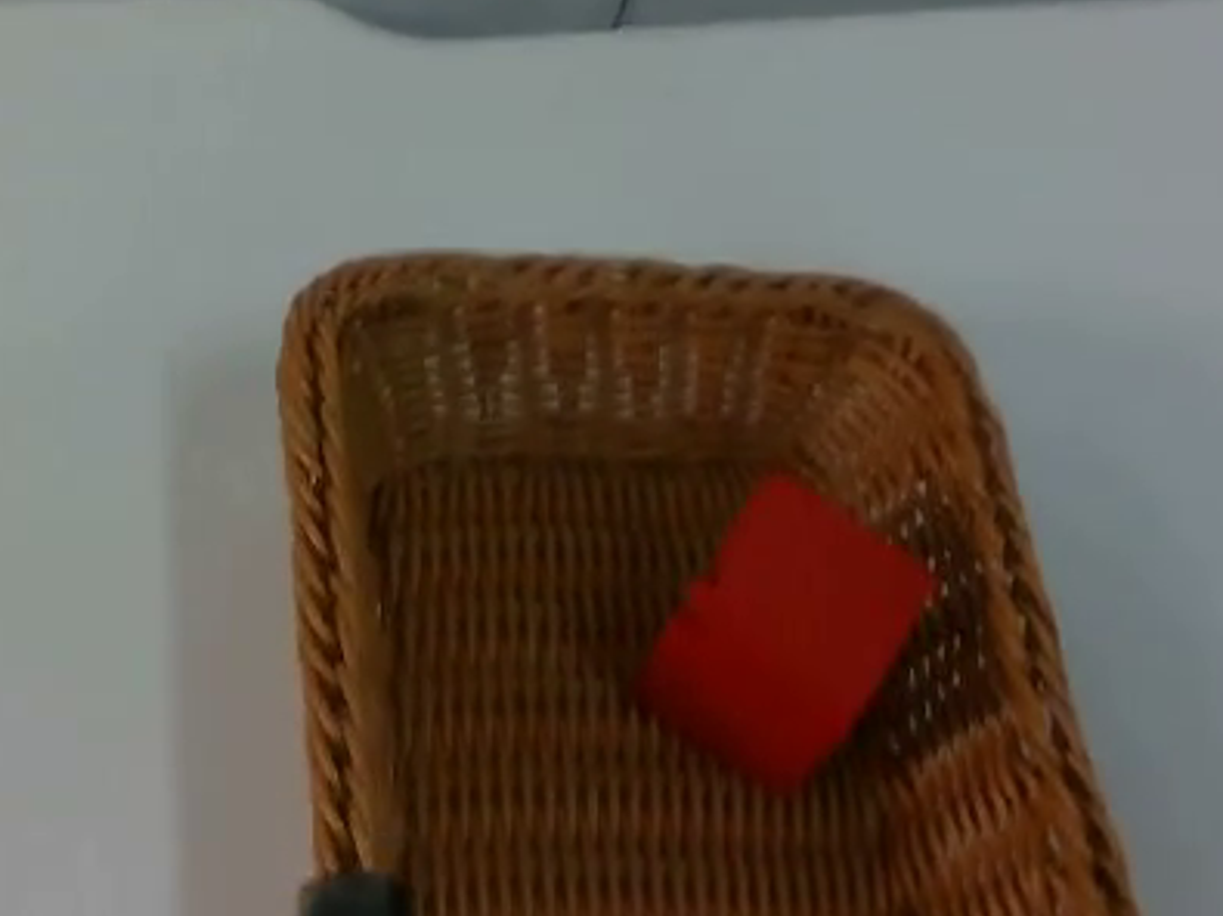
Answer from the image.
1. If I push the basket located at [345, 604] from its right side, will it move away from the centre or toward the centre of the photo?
away from the centre
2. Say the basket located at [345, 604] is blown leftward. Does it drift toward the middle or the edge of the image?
the edge
